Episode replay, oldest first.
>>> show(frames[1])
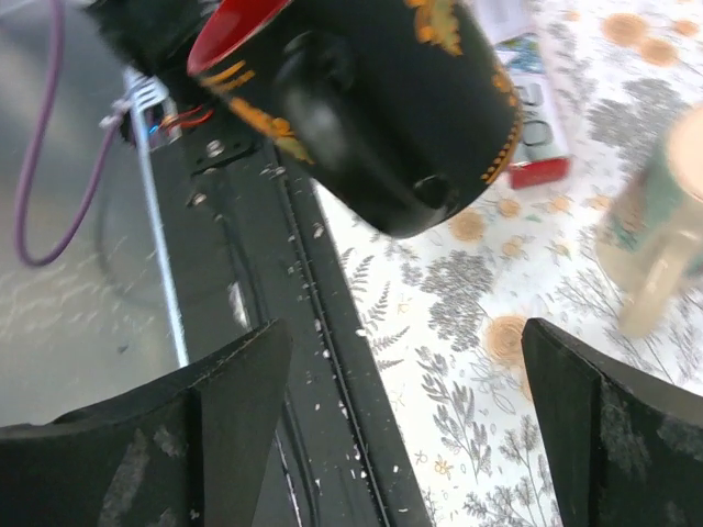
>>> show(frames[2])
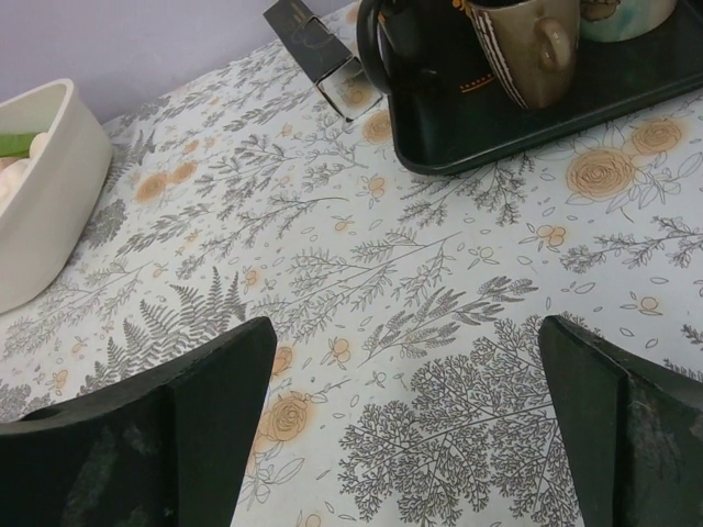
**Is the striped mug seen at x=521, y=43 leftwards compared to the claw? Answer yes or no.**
no

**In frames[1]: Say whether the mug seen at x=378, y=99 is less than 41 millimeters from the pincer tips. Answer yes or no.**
no

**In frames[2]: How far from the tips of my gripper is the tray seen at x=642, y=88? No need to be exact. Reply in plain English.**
Approximately 263 millimeters.

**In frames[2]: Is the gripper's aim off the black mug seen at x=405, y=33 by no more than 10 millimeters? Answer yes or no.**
no

